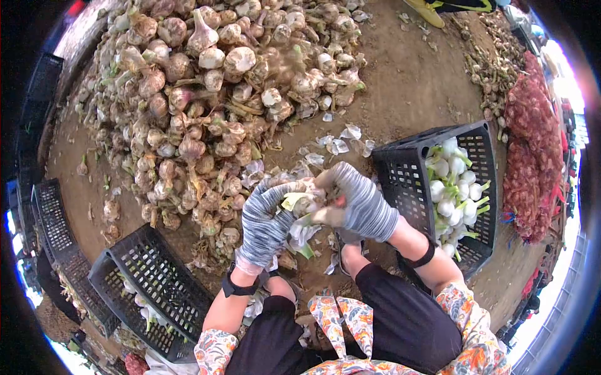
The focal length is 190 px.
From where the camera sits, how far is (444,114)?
51.4 centimetres

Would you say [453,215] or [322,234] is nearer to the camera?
[453,215]

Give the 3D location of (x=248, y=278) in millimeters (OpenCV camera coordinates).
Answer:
(-78, 135, 264)

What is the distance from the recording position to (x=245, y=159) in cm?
44.5

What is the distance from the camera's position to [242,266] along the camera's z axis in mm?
260

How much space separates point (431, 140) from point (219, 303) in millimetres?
486

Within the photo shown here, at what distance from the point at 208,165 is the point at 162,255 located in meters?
0.355

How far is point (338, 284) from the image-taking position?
58.2cm

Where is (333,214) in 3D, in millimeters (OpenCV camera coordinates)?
(44, 32, 251)

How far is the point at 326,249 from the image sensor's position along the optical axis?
0.565 metres

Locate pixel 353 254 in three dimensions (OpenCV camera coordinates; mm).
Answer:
(140, 169, 474)

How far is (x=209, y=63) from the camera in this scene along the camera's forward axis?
246 mm

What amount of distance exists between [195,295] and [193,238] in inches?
7.72

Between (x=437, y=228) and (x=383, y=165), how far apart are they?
24.1 centimetres

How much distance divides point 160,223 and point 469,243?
106.1 centimetres

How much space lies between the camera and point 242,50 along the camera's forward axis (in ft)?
0.812

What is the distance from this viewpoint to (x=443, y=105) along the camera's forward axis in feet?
1.693

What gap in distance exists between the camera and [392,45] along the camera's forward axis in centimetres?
48.0

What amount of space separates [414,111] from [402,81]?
11.2cm
